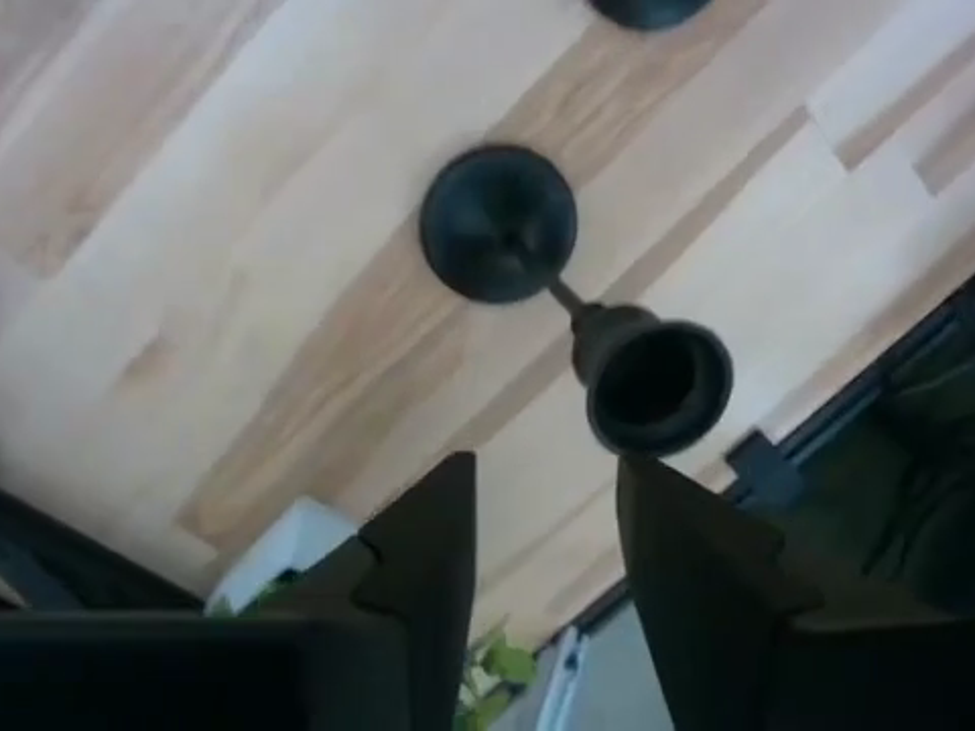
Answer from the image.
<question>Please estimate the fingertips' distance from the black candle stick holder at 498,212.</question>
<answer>It's 18.7 centimetres.</answer>
